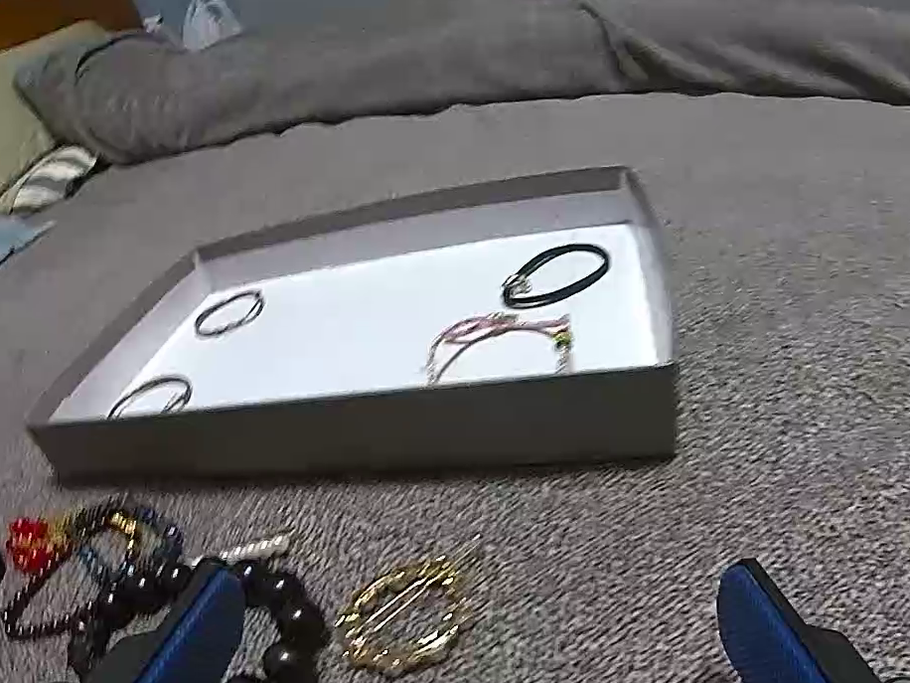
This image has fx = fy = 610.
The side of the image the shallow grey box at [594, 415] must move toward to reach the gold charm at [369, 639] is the left.
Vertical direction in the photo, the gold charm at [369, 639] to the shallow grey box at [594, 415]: up.
